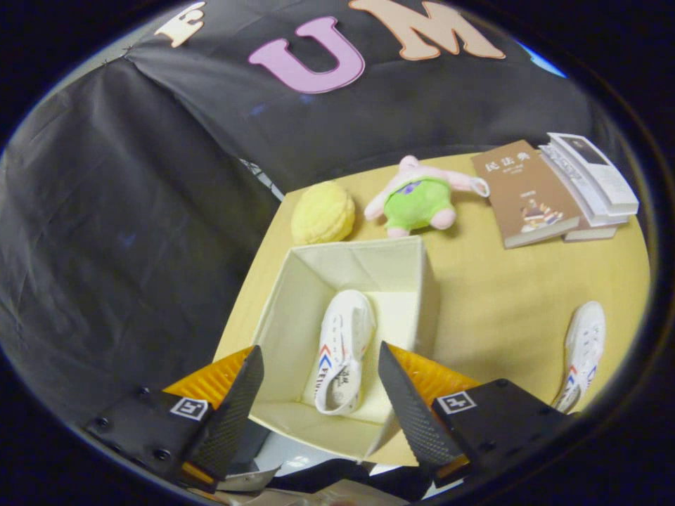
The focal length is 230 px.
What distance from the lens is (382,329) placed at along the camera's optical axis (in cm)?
35.7

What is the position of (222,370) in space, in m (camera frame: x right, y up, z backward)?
(-0.061, -0.072, -0.097)

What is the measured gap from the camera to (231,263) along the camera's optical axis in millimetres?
755

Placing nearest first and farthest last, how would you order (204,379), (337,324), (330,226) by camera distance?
(204,379) < (337,324) < (330,226)

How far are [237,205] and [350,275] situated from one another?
2.072ft

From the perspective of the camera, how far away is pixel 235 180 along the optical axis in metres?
0.784

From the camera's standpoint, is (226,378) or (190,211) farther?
(190,211)

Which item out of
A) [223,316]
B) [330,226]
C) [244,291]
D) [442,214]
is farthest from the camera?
[223,316]

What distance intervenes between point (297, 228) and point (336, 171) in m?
0.406

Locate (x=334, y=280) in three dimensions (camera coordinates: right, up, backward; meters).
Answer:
(-0.005, -0.055, -0.394)

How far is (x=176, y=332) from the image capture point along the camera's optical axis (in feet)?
1.764

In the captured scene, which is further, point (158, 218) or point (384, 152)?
point (384, 152)

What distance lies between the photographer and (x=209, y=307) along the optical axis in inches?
25.77

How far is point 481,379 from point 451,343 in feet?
0.292

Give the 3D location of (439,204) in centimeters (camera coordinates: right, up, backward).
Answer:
(17.3, 9.5, -35.6)

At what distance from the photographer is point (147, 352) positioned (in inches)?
17.27

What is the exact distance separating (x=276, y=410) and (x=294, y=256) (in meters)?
0.260

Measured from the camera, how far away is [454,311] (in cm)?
32.6

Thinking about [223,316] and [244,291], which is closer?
[244,291]

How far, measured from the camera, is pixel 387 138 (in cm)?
64.5

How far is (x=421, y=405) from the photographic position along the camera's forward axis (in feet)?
0.231

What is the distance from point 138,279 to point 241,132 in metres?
0.660

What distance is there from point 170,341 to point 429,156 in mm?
1069
